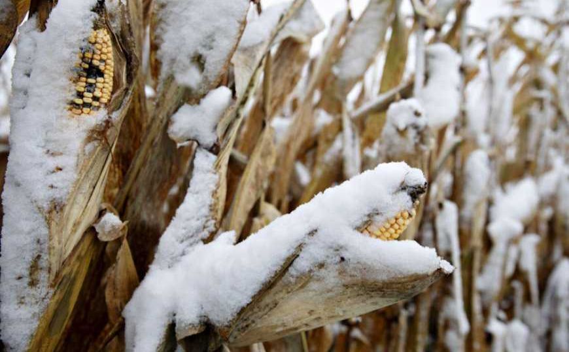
[request] Distance, the dry corn leaf located at 252,181 to the tattered husk located at 318,303?
[reply] 0.203 metres
